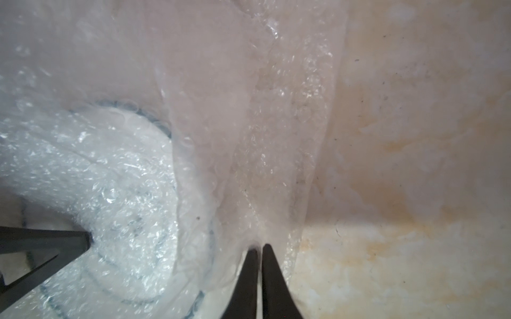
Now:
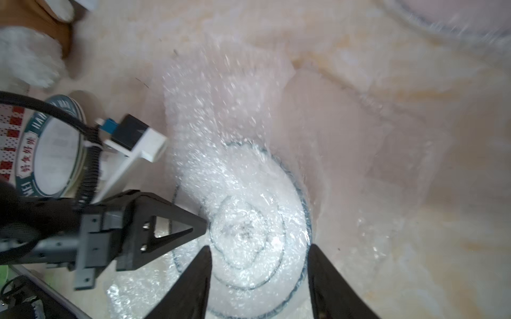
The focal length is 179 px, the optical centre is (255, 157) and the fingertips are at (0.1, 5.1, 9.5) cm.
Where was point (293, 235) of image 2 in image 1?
[186, 201]
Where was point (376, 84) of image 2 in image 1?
out of view
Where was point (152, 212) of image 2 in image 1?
out of view
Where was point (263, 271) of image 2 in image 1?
[170, 267]
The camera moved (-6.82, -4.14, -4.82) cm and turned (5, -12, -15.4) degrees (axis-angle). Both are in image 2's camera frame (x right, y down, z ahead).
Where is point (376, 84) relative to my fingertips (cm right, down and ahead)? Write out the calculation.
Match in image 1: out of view, so can't triangulate
Depth ≈ 18.6 cm
Right of the camera ≈ 12.6 cm
Down from the camera ≈ -7.1 cm
From the fingertips = (right, down, depth) - fingertips = (12.6, -7.1, 18.6) - (0.1, 5.1, 9.5) = (12.5, -12.2, 9.1) cm
Between the fingers? no
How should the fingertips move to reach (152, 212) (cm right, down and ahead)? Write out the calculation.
Match in image 1: out of view, so can't triangulate
Depth ≈ 18.8 cm
Right of the camera ≈ -10.8 cm
Down from the camera ≈ 5.3 cm
From the fingertips = (right, down, depth) - fingertips = (-10.8, 5.3, 18.8) - (0.1, 5.1, 9.5) = (-10.9, 0.2, 9.3) cm
Between the fingers? no
